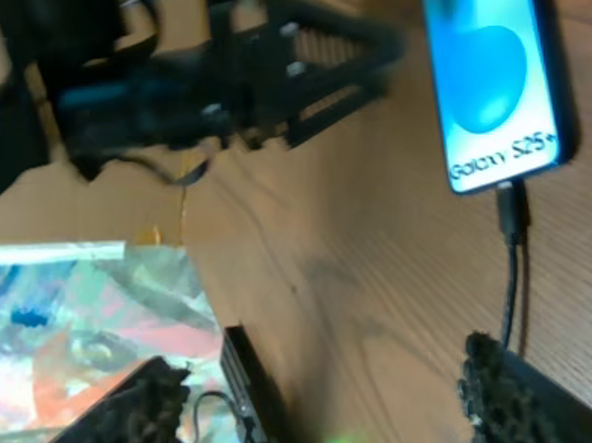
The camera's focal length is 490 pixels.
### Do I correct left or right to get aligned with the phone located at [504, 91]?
Aligning the TCP with the phone located at [504, 91] requires a shift to the right.

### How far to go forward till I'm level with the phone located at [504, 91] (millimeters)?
The remaining forward travel before the fingers are even with the phone located at [504, 91] is 172 millimetres.

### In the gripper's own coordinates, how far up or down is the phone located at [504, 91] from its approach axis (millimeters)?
The gripper's vertical error to the phone located at [504, 91], expressed in its own frame, is 25 millimetres up.

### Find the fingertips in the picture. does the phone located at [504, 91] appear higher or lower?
In the picture, the phone located at [504, 91] appears higher than the fingertips.

